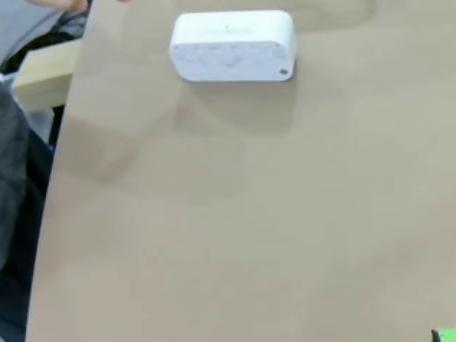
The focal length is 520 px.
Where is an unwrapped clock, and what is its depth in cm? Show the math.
Pixel: (232, 45)
Edge pixels: (170, 45), (295, 45)
Span in the image = 295 − 170 = 125 px
True span ≈ 13.6 cm
Depth = focal length × true span / span in the image = 520 × 13.6 / 125 = 56.6 cm
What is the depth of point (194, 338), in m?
0.47
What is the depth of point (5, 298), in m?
0.68
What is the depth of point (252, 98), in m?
0.58
